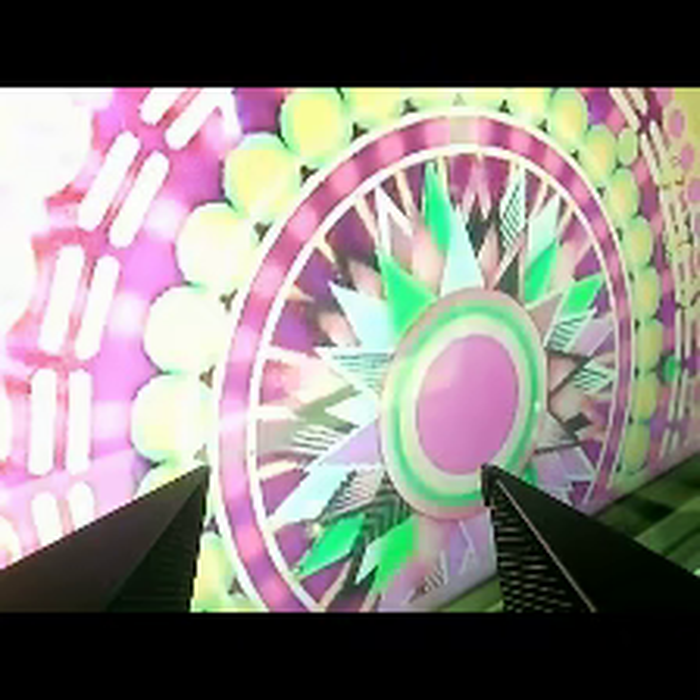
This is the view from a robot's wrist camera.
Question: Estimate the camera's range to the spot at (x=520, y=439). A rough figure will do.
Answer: Roughly 42 cm.

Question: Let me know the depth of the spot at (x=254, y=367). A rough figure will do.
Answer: Roughly 31 cm.

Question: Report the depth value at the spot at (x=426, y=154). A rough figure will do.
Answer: Roughly 35 cm.

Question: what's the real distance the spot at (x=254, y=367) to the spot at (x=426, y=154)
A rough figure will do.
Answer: Roughly 13 cm.

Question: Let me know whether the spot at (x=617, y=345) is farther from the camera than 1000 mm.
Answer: No.

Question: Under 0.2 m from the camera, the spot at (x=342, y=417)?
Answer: No.

